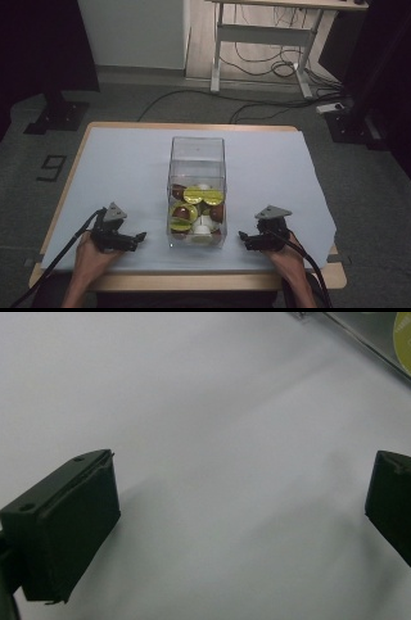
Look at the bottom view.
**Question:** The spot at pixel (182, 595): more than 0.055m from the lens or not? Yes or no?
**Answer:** Yes

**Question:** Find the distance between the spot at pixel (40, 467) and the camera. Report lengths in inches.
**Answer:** Estimated at 4.5in.

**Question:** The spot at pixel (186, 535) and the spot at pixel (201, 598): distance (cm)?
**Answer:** ~2.2cm

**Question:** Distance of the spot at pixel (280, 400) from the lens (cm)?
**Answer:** Estimated at 12.8cm.

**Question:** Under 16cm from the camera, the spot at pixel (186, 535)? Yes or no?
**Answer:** Yes

